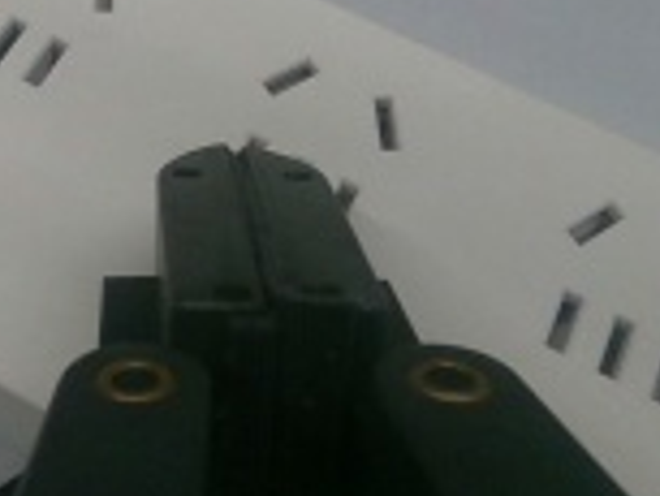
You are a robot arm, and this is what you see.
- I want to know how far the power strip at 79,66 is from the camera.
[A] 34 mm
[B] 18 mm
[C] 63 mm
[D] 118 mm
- D
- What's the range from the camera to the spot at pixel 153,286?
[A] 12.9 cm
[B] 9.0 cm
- B
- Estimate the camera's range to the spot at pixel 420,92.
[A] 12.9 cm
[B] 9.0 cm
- A
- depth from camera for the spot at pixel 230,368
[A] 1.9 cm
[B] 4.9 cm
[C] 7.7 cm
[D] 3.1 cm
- C
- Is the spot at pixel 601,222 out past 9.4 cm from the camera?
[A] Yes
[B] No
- A
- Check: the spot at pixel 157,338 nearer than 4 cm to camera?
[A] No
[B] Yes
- A
